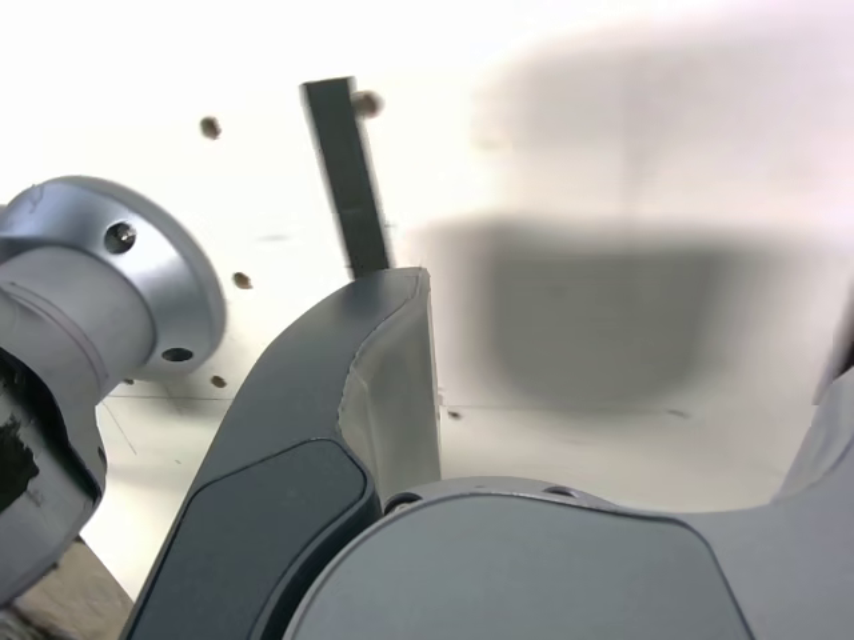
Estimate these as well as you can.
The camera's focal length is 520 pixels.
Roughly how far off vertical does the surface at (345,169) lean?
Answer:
89°.
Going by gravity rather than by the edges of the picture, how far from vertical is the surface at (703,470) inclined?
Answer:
90°.
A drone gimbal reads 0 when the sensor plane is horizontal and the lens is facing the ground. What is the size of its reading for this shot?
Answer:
35°.
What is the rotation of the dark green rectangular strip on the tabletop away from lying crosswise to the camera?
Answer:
80°.
